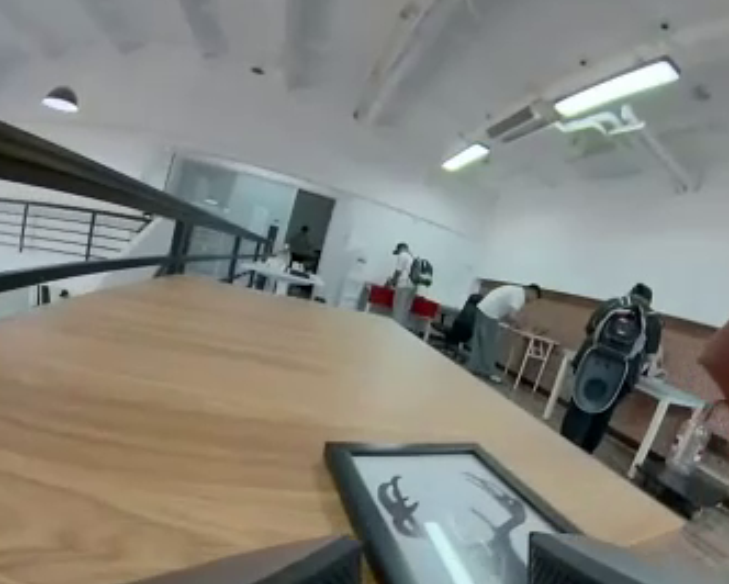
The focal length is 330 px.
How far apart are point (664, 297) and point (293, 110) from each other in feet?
21.290

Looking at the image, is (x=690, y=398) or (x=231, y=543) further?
(x=690, y=398)

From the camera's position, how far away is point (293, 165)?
635.0 cm

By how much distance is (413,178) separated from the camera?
6.419 m

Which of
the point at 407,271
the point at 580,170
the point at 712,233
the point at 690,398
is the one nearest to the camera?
the point at 690,398

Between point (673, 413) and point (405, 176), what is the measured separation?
18.987 ft

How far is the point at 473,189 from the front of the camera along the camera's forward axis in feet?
21.186

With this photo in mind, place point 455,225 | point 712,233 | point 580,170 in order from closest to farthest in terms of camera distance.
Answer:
point 712,233, point 580,170, point 455,225

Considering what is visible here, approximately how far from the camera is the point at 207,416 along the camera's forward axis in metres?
0.304

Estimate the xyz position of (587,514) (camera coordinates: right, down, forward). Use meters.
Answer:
(0.205, 0.206, 0.217)

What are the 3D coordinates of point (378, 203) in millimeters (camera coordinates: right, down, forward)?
(237, -1674, 6431)

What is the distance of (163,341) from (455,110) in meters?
5.222

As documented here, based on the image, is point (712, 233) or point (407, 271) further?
point (407, 271)

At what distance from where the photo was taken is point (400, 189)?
253.57 inches

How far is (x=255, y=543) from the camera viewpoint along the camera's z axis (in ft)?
0.532

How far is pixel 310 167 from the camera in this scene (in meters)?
6.373

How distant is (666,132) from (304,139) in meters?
5.593

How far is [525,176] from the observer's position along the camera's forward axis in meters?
5.110

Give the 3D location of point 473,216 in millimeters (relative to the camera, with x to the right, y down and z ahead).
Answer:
(2101, -1583, 6529)

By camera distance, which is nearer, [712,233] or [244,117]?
[712,233]

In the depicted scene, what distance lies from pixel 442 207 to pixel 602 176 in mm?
3119

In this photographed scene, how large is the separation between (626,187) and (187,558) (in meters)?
4.929

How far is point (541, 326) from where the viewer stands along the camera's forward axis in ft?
14.279
